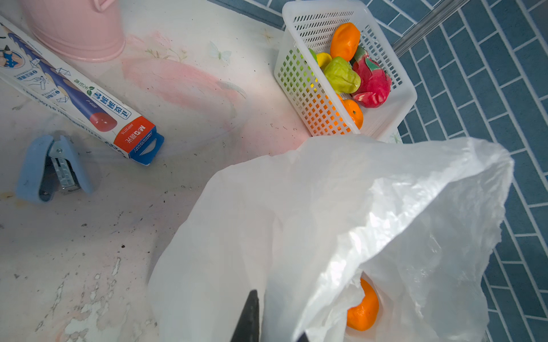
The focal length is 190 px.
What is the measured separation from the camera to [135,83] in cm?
26.3

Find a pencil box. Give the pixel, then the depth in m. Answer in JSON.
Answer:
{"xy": [76, 97], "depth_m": 0.213}

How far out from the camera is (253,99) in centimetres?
35.9

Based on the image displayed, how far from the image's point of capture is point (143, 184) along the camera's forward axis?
0.775ft

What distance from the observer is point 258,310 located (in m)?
0.08

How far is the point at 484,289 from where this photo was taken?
0.54m

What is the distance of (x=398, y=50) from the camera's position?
64.1cm

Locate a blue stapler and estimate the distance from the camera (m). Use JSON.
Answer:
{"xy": [51, 168], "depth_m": 0.192}

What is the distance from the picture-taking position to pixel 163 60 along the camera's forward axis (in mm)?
293

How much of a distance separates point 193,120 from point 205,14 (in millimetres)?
222

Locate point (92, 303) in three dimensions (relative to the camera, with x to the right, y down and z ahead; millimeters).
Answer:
(-174, 111, 189)

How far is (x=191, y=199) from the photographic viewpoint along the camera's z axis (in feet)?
0.85

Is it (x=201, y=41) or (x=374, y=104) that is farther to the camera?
(x=374, y=104)

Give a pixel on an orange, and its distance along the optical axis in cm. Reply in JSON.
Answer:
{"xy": [363, 311], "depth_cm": 26.9}

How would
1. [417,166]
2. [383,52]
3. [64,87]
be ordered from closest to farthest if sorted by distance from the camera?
[417,166], [64,87], [383,52]

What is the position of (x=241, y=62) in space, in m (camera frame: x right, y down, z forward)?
(-0.051, -0.219, 0.371)

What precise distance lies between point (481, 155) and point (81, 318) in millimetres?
319

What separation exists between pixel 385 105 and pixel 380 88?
6.9 cm

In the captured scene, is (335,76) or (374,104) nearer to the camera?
(335,76)

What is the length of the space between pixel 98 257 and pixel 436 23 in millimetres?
919
